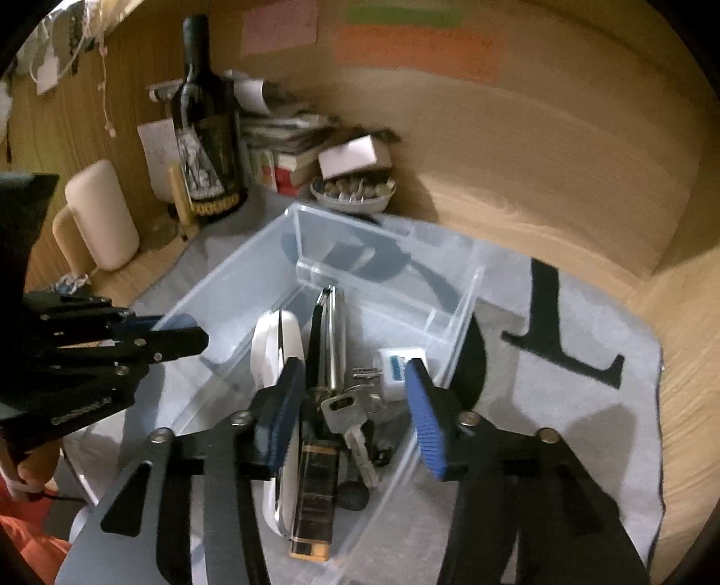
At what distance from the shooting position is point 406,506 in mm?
137

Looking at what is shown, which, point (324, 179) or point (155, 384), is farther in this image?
point (324, 179)

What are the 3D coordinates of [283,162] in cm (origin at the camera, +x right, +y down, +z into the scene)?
(-8.3, -16.4, 29.9)

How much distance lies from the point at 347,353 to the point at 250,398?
83 mm

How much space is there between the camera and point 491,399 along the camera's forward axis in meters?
0.188

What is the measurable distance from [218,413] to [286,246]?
0.486 feet

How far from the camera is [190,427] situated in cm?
16.4

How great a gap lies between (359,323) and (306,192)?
19.6 cm

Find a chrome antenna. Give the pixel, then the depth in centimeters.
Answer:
[335,341], 20.2 centimeters

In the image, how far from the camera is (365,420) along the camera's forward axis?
0.497ft

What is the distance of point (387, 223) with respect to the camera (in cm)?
32.0

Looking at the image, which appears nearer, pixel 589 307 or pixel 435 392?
pixel 435 392

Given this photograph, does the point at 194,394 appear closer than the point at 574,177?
Yes

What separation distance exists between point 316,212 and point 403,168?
19.5cm

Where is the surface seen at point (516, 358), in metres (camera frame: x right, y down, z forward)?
(0.146, 0.053, 0.213)

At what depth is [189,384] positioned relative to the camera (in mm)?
187

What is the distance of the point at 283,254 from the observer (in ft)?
0.770

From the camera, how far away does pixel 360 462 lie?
140mm
